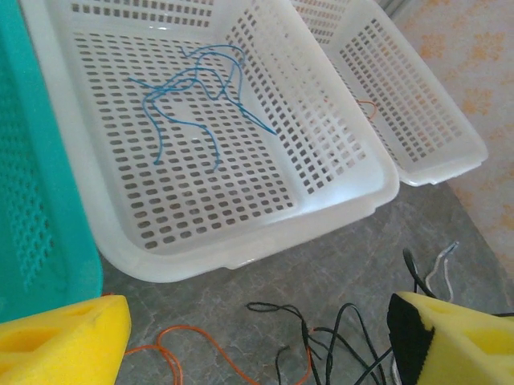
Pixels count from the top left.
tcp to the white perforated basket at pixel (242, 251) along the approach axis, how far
0.082 metres

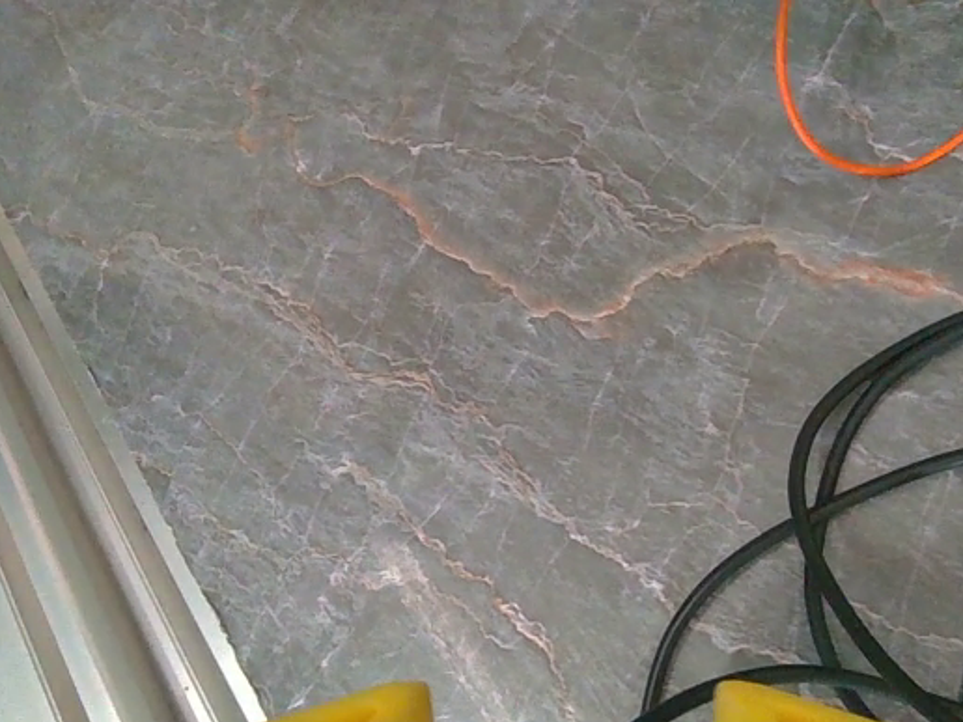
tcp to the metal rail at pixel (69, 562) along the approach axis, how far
0.108 metres

